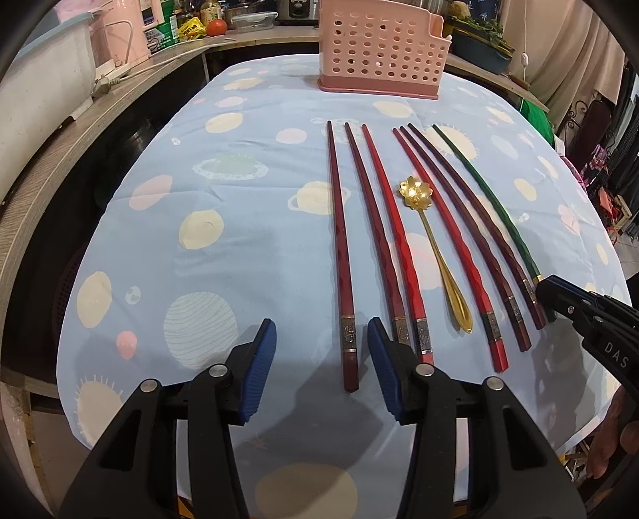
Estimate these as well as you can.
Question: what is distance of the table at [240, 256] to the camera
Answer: 14.8 cm

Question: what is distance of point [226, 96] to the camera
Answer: 28.0 cm

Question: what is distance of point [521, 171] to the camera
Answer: 21.1 cm

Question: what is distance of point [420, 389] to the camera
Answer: 6.8 cm

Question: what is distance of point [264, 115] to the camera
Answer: 24.0 cm

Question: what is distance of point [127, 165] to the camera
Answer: 37.1 cm

